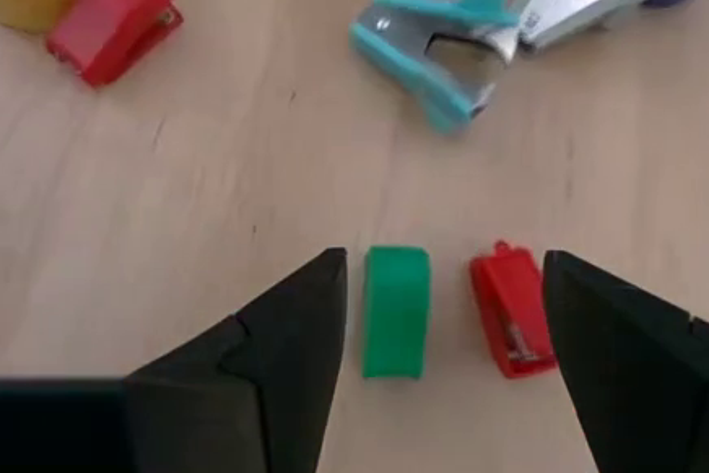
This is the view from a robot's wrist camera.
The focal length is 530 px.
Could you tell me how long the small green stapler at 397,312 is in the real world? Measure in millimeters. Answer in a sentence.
At full length, the small green stapler at 397,312 measures close to 37 mm.

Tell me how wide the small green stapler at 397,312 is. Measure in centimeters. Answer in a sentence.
To fit around the small green stapler at 397,312, the fingers should spread 1.9 cm.

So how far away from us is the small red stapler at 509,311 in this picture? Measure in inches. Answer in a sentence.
The depth of the small red stapler at 509,311 is 6.0 in.

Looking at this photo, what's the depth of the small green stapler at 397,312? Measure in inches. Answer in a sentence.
Relative to the camera, the small green stapler at 397,312 sits at a depth of 5.9 in.

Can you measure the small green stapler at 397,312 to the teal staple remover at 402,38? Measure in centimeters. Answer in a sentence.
The distance of the small green stapler at 397,312 from the teal staple remover at 402,38 is about 9.1 cm.

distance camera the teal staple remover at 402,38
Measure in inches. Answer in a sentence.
The depth of the teal staple remover at 402,38 is 7.0 in.

